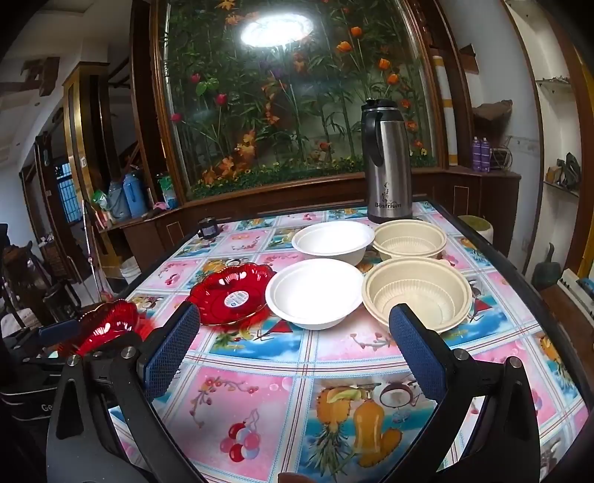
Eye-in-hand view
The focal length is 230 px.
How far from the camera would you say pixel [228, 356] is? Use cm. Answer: About 25.4 centimeters.
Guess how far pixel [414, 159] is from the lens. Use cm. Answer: About 117.9 centimeters.
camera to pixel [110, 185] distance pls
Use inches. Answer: About 54.8 inches.
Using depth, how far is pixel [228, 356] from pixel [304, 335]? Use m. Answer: About 0.100 meters.
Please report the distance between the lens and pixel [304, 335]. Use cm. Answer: About 27.0 centimeters.
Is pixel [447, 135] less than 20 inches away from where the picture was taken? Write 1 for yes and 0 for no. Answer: 0
